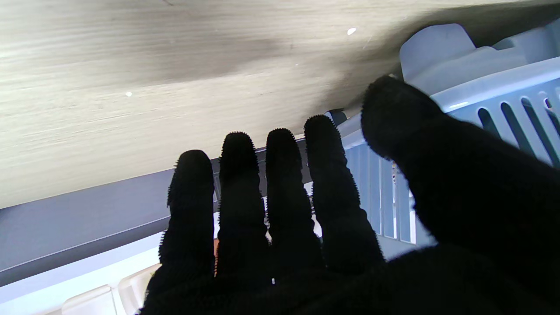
Q: What depth would a depth sensor at the camera report for the spot at <232, 62>, in centimeters? Roughly is fine. Don't use digits.
A: sixteen centimetres
Q: What depth would a depth sensor at the camera report for the spot at <151, 251>, in centimeters? Roughly is fine. Don't use digits.
A: forty-nine centimetres
Q: What depth would a depth sensor at the camera report for the spot at <113, 206>, in centimeters? Roughly is fine. Don't use digits.
A: forty-nine centimetres
Q: What depth would a depth sensor at the camera report for the spot at <316, 95>, in centimeters? Roughly is fine. Don't use digits.
A: twenty-seven centimetres
Q: What depth would a depth sensor at the camera report for the spot at <375, 39>, in centimeters? Roughly is fine. Don't use digits.
A: nineteen centimetres
Q: What depth would a depth sensor at the camera report for the spot at <510, 40>, in centimeters? Roughly is fine. Don't use digits.
A: nineteen centimetres
Q: Could you estimate how far the spot at <6, 220> is from the camera, in centimeters? Roughly is fine. Don't use digits.
A: forty-three centimetres
Q: The spot at <375, 39> from the spot at <510, 40>, distance, in centimeters? Roughly is fine. Don't use digits.
A: eleven centimetres
